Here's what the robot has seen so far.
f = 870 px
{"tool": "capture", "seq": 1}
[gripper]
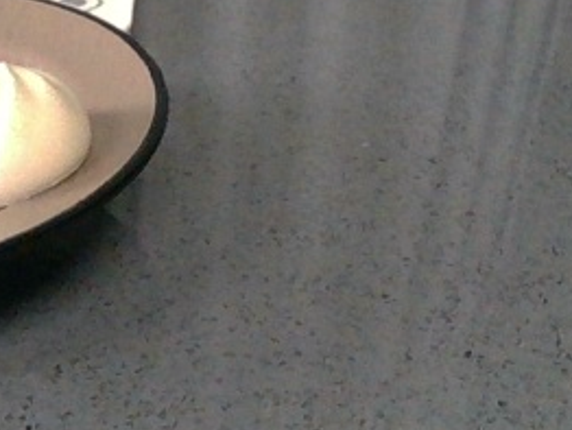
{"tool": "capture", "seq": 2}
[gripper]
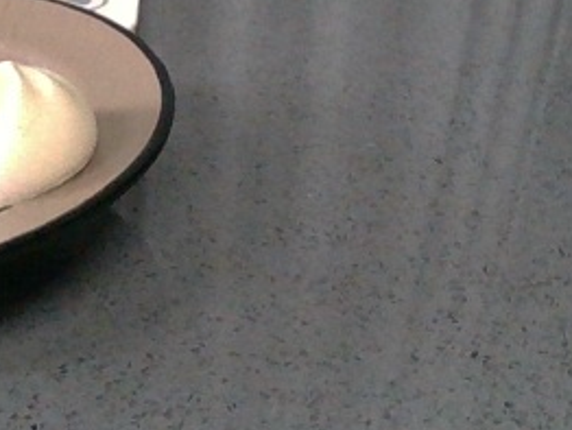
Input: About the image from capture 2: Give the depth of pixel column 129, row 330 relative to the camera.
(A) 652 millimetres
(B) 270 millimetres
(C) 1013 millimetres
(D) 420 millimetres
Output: B
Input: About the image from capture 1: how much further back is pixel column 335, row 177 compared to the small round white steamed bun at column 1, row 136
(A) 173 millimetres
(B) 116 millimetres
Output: B
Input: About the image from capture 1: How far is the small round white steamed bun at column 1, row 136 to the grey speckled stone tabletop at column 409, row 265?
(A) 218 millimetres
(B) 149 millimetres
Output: B
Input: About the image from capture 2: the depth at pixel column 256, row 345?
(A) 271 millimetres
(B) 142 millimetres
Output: A
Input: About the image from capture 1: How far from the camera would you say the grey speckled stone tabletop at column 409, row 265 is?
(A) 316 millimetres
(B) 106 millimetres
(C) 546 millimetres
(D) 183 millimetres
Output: A
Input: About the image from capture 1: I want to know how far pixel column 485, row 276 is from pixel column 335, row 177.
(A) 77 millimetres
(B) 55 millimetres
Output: A
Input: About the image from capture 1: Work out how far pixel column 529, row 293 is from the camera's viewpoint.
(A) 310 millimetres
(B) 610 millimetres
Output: A
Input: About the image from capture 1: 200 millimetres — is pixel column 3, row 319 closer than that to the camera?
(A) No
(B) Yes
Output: A
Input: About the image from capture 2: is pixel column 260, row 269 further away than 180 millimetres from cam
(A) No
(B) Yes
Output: B
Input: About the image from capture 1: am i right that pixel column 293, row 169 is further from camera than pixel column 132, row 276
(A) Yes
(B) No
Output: A
